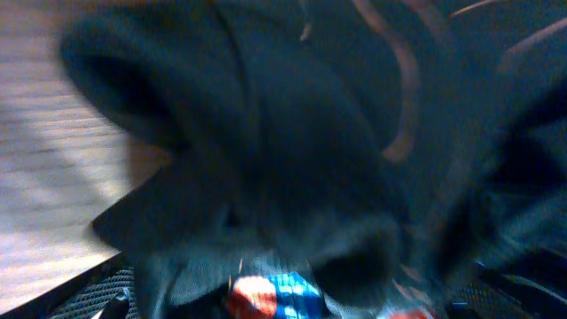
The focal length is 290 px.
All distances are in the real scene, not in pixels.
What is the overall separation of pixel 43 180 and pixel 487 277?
115 millimetres

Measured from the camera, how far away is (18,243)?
0.084 meters

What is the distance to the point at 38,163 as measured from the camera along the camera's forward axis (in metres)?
0.072

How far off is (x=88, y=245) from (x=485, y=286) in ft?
0.369

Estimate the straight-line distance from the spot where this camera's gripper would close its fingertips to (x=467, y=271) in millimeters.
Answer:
53

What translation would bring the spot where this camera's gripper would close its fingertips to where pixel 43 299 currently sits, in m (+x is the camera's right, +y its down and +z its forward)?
(-0.051, -0.004, -0.034)

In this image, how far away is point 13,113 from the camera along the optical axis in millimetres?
64

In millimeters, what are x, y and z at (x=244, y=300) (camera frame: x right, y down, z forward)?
(-15, 53, 108)

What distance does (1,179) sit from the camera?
0.072m

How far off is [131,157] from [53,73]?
25 millimetres

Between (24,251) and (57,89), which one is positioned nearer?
(57,89)

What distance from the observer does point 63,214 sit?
82 mm

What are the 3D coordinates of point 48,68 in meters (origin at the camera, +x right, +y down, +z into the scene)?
(-0.051, -0.020, 0.061)

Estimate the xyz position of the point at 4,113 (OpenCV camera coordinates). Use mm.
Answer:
(-63, -10, 64)

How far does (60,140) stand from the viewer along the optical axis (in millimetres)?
70

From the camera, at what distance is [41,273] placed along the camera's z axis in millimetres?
92

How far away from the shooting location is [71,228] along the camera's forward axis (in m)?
0.085

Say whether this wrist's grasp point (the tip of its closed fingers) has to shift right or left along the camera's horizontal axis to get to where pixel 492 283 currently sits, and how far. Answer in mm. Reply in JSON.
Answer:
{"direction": "right", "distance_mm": 49}

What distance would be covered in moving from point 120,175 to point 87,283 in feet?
0.092

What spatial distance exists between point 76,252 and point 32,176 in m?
0.030

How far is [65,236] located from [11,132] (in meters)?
0.036

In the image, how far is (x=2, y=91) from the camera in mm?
61

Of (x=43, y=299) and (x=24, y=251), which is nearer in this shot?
(x=43, y=299)
